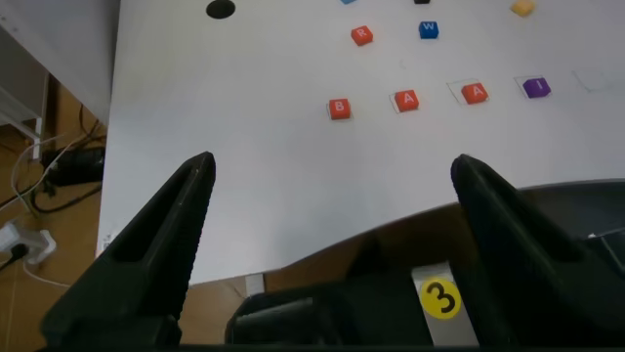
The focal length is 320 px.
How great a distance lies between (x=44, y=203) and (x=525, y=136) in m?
1.59

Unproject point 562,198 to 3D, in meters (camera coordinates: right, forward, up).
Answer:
(0.399, 0.488, -0.036)

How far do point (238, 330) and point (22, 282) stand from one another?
4.374 feet

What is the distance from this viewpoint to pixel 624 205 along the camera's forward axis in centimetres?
47.1

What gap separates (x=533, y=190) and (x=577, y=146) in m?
0.11

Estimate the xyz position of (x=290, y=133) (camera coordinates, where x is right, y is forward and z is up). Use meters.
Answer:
(-0.026, 0.507, 0.067)

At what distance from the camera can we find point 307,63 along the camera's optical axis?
1.861 ft

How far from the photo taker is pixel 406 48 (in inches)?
22.96

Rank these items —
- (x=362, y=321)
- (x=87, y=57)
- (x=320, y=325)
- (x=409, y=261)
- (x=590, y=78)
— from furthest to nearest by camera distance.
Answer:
(x=590, y=78) → (x=87, y=57) → (x=409, y=261) → (x=362, y=321) → (x=320, y=325)

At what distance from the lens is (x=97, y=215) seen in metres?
1.23

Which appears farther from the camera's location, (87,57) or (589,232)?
(87,57)

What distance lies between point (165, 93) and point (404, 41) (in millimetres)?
445

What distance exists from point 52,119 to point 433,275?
1.66 metres

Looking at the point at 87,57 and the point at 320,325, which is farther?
the point at 87,57

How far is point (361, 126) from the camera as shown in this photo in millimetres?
512

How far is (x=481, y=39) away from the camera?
23.34 inches

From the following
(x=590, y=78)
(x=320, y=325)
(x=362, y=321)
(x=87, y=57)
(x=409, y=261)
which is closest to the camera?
(x=320, y=325)

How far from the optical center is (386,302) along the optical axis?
0.38 metres

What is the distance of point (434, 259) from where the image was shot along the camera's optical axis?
446mm

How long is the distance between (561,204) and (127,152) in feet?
2.25

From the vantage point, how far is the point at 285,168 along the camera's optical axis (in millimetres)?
480

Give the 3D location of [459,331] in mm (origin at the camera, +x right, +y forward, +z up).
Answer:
(173, 355, -178)

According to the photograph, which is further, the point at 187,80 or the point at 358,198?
the point at 187,80
